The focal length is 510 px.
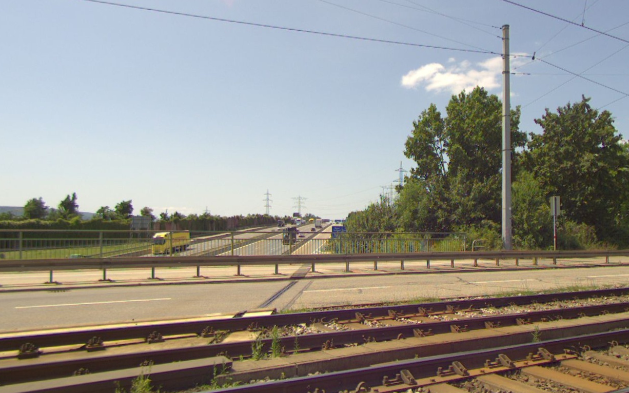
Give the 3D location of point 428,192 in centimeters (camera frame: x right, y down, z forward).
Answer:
(703, -25, 3076)

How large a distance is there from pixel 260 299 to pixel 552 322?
621 cm

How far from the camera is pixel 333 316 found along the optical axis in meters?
7.87

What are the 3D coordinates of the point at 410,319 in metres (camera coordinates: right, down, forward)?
(1.60, 1.96, 8.25)

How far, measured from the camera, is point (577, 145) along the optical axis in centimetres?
3489

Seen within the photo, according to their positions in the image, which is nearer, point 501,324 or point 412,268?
point 501,324

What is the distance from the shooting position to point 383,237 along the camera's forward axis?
85.6ft

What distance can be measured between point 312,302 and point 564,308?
5.04m

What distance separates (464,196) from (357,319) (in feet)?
77.9

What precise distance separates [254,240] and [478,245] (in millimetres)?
12506

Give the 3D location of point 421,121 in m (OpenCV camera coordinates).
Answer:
(7.32, -4.87, 34.29)

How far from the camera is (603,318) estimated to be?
748 centimetres

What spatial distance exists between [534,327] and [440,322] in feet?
4.94

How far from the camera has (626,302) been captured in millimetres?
9135

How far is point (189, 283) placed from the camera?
49.0ft

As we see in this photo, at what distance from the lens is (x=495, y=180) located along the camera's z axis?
3104 cm

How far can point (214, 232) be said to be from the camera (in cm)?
1970

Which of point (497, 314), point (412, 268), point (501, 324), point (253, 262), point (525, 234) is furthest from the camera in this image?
point (525, 234)

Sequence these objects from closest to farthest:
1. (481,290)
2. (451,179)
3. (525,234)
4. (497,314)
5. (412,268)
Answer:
(497,314), (481,290), (412,268), (525,234), (451,179)

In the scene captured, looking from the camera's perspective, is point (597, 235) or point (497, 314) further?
point (597, 235)

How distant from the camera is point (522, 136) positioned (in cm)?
3191

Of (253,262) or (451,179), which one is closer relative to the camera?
(253,262)

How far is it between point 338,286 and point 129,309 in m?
6.08
